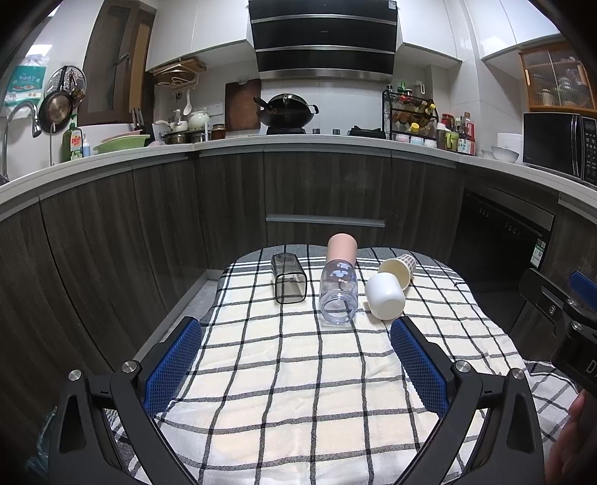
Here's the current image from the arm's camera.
please estimate depth for the surface at column 218, row 255
(Unit: cm) Answer in JSON.
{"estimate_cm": 126.1}
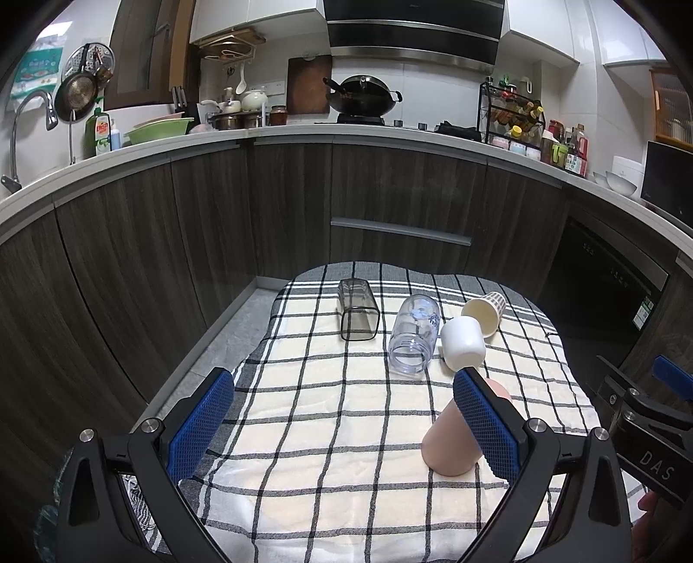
please estimate depth for the surface at column 309, row 226
(Unit: cm) Answer in JSON.
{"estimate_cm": 111.6}
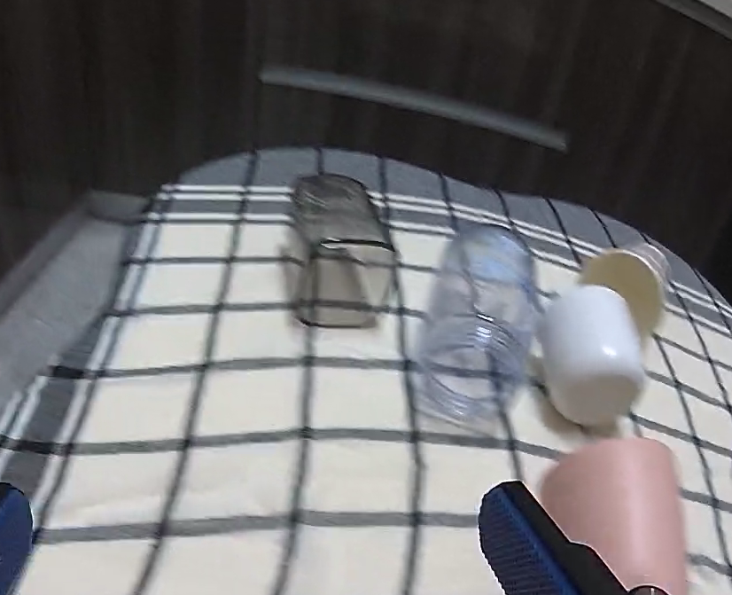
please estimate depth for the surface at column 517, row 106
(Unit: cm) Answer in JSON.
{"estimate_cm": 94.0}
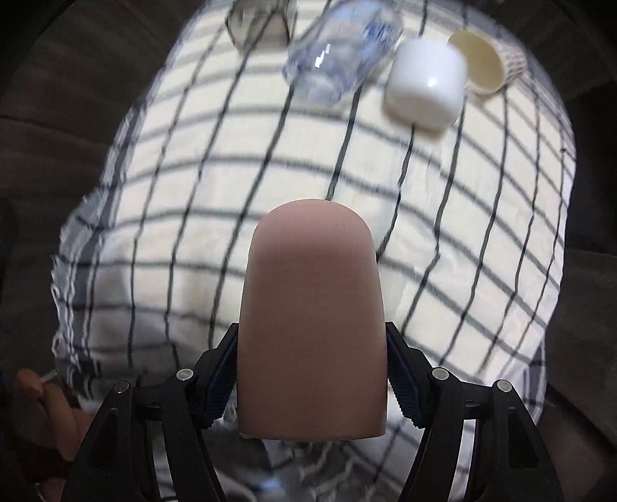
please estimate depth for the surface at column 343, row 407
(Unit: cm) Answer in JSON.
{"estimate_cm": 6.8}
